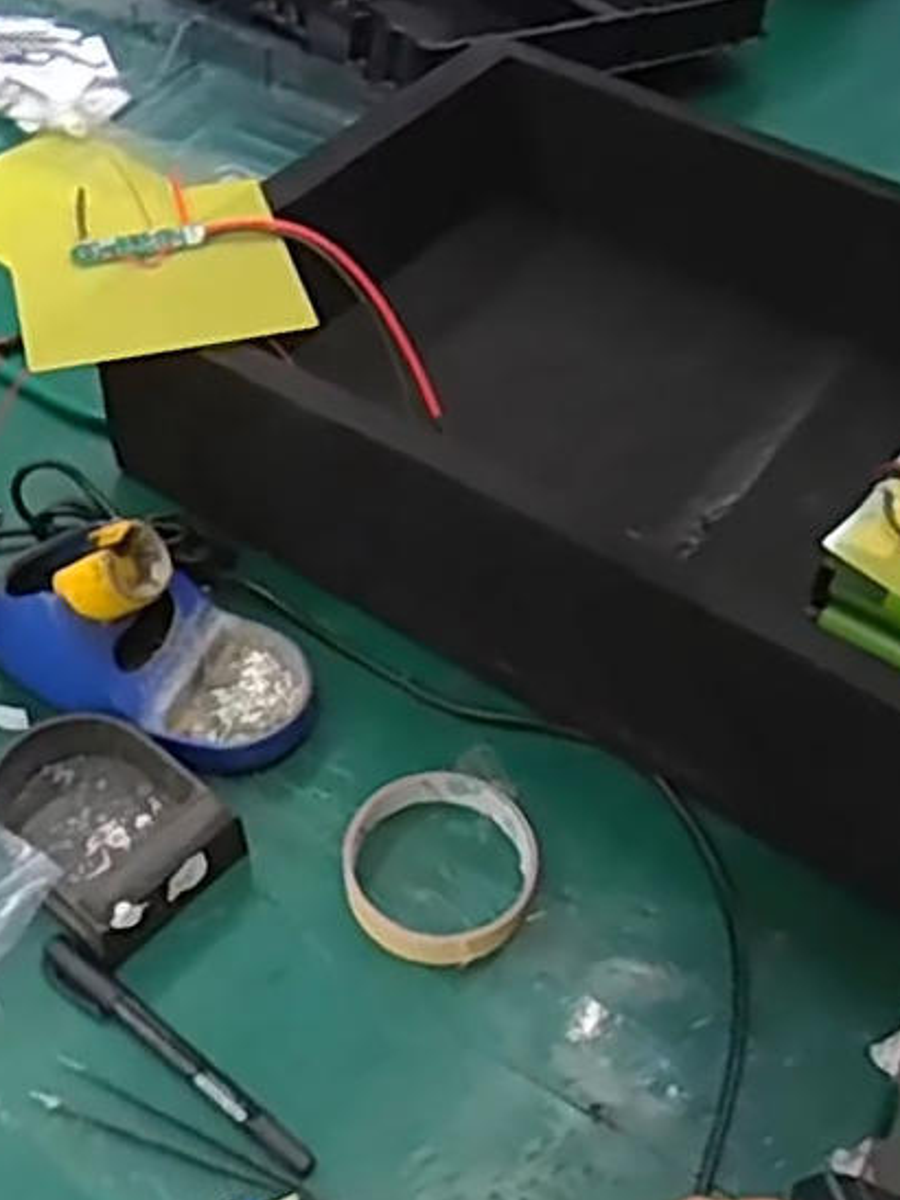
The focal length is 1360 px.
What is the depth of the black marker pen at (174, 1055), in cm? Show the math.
Edges: (44, 948), (315, 1171)
Real span across the line of sight ≈ 13.4 cm
Span in pixels = √((315 − 44)² + (1171 − 948)²) = 351 px
Distance from the camera = focal length × real span ÷ span in pixels = 1360 × 13.4 ÷ 351 = 51.9 cm
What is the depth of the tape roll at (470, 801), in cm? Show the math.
Edges: (340, 868), (540, 868)
Real span across the line of sight ≈ 8.6 cm
Span in pixels = 540 − 340 = 200 px
Distance from the camera = focal length × real span ÷ span in pixels = 1360 × 8.6 ÷ 200 = 58.5 cm
